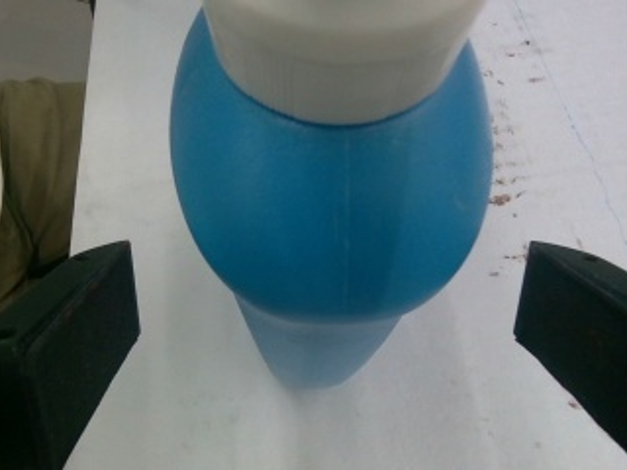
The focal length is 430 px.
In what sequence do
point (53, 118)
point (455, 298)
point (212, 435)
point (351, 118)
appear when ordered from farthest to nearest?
point (53, 118)
point (455, 298)
point (212, 435)
point (351, 118)

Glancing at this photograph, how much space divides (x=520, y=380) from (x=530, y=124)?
0.503 feet

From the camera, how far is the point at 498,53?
29.0 centimetres

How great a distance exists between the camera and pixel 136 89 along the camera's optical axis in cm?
26.9

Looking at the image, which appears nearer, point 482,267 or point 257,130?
point 257,130

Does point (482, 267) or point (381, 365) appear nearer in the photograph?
point (381, 365)

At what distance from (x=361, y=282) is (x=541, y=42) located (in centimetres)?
30.9

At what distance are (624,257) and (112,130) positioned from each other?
302mm

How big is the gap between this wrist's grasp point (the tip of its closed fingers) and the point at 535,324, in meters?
0.051

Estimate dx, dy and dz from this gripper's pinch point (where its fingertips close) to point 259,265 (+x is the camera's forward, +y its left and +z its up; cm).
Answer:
(-5.3, 0.9, 0.2)

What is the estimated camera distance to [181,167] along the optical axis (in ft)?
0.207

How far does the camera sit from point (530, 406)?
0.207 meters

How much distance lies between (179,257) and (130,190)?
5.3 cm

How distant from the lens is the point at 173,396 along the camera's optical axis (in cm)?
20.1

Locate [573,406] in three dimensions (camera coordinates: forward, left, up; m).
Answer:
(0.207, -0.121, -0.081)

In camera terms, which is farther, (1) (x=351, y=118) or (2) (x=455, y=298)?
(2) (x=455, y=298)

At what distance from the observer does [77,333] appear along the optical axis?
68mm

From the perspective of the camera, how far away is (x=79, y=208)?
0.775 feet

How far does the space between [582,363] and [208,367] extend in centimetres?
16.8

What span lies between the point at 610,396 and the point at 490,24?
29.3 centimetres

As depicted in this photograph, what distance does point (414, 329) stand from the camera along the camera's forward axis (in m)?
0.218

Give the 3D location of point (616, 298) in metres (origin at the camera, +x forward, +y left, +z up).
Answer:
(0.073, -0.049, -0.010)

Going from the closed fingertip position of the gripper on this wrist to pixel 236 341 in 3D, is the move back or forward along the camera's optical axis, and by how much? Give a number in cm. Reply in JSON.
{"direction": "forward", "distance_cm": 9.9}

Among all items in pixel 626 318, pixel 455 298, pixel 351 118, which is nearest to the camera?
pixel 351 118

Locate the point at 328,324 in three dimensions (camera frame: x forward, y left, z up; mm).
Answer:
(65, -2, -14)

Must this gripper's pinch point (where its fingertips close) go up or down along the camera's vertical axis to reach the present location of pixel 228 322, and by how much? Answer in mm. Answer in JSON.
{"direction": "down", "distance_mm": 38}

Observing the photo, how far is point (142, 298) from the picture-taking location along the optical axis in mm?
219
